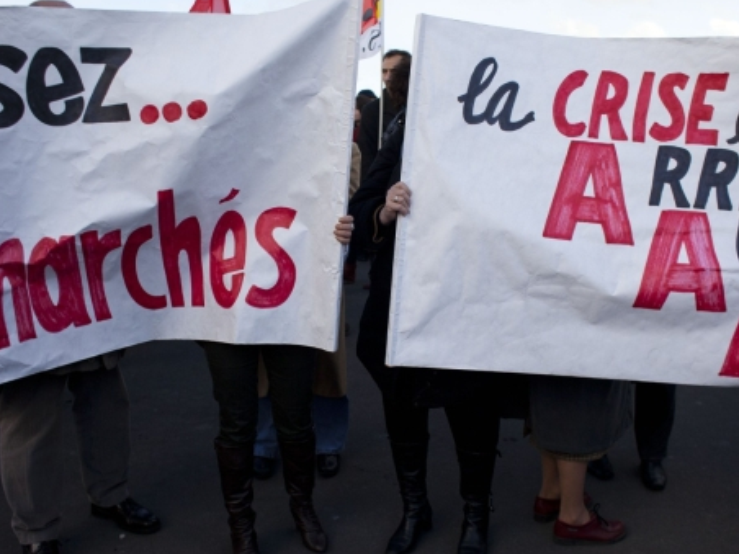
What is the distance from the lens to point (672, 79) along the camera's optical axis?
257 cm

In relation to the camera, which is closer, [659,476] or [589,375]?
[589,375]

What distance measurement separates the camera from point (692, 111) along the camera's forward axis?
2566 millimetres

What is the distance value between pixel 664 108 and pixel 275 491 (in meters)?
2.22

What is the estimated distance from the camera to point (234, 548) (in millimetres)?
2897

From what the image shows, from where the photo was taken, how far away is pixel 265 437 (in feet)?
12.0

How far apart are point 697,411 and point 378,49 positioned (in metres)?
3.39

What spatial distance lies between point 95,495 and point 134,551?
0.28m

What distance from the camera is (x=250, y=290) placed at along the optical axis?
106 inches

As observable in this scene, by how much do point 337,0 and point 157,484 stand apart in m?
2.24

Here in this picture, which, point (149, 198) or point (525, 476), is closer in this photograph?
point (149, 198)

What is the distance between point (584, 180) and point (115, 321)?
1615 mm

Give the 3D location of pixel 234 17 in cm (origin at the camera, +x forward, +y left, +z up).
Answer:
(264, 44, 85)

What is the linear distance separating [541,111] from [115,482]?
6.99 ft

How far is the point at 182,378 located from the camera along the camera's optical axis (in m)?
5.09

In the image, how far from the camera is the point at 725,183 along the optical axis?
8.39ft

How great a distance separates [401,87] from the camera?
2911 mm

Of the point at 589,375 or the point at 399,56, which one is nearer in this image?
the point at 589,375

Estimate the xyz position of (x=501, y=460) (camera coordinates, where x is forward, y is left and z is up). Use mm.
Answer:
(3805, -632, -879)

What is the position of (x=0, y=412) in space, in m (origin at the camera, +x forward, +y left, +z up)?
(2.74, 1.25, -0.46)

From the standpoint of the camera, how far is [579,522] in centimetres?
297
